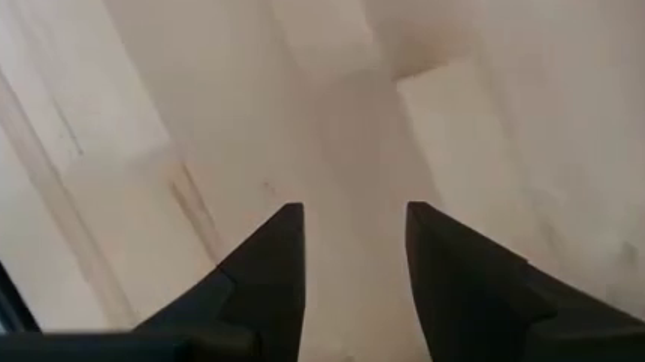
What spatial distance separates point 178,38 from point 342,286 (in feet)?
0.601

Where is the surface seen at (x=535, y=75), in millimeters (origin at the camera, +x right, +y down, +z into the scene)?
(110, -54, 249)

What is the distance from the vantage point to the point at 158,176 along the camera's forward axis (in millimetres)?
319

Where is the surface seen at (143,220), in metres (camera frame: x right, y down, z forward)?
(-0.122, 0.026, 0.333)

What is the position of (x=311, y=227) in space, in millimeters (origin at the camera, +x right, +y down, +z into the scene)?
(-7, 28, 307)

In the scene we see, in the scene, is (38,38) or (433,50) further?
(38,38)

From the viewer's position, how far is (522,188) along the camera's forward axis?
0.888 ft

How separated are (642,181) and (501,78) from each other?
0.091m

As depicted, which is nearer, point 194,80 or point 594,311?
point 594,311

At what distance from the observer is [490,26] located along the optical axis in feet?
0.805

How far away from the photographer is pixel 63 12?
0.965ft

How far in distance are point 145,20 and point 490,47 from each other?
199 millimetres

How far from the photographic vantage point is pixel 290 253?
81 mm

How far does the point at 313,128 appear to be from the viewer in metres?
0.285

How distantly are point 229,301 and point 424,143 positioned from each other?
0.737 ft

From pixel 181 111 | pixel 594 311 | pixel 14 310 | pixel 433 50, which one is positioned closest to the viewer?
pixel 594 311

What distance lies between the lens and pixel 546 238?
277 mm

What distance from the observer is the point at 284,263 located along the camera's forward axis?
7.6 cm

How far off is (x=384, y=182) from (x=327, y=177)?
1.34 inches

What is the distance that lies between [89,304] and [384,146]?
25.4 cm

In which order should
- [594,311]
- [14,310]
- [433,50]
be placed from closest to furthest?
[594,311]
[433,50]
[14,310]

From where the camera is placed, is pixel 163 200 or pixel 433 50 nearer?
pixel 433 50

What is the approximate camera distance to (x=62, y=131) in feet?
1.062
